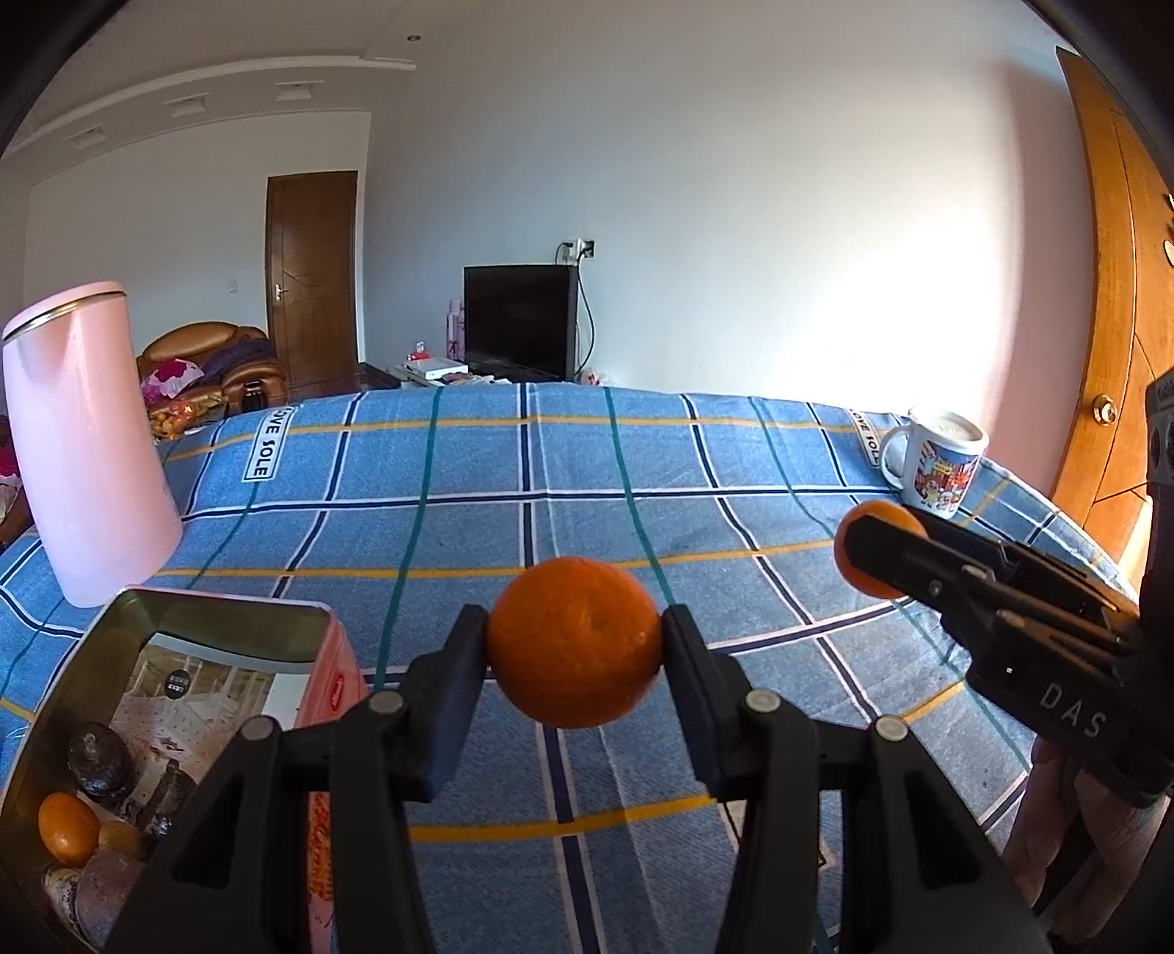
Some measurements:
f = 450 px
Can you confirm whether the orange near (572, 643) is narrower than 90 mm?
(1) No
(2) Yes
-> (2)
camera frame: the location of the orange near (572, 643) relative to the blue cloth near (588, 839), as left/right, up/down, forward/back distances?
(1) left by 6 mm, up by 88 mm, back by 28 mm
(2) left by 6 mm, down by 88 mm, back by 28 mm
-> (1)
